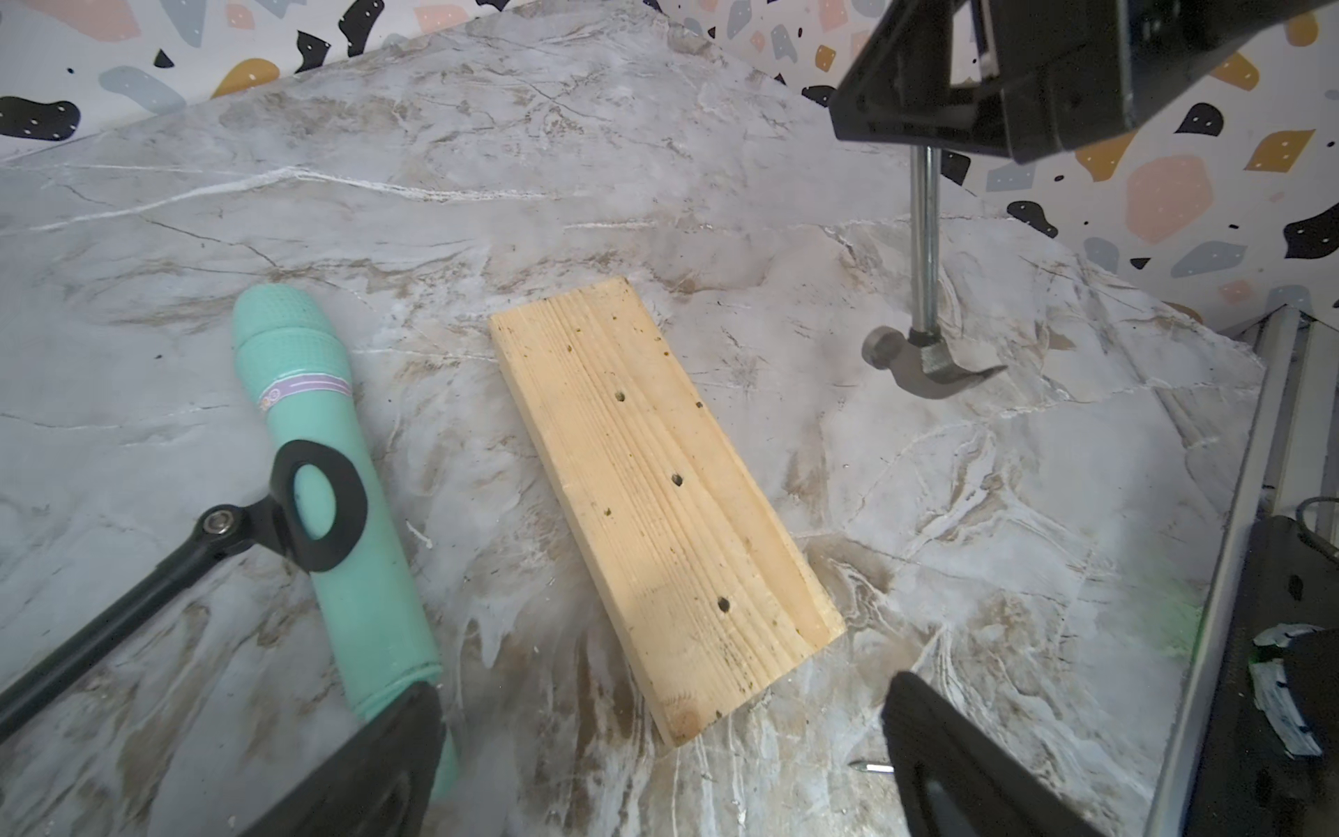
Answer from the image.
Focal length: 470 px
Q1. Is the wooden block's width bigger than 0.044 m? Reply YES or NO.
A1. YES.

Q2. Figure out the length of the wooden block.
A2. 0.196 m or so.

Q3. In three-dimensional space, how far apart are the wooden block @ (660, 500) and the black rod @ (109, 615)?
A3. Around 0.199 m.

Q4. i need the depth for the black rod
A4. The black rod sits about 0.164 m away.

